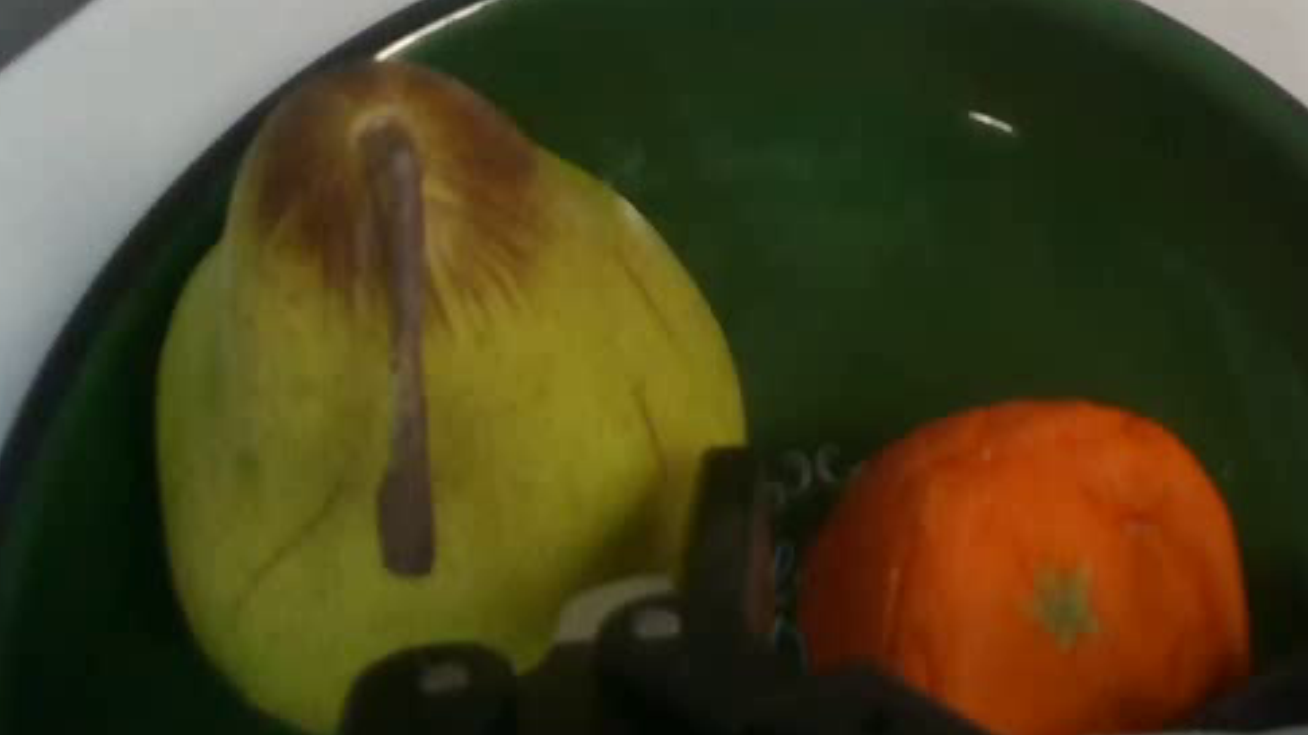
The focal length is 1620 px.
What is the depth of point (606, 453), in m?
0.18
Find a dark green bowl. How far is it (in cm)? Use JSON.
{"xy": [1142, 176], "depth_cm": 27.1}
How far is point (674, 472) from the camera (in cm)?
19.3
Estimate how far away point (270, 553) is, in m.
0.18
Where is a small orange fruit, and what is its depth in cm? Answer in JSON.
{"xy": [1032, 572], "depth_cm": 20.1}
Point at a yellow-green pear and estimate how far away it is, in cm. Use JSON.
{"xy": [442, 391], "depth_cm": 16.9}
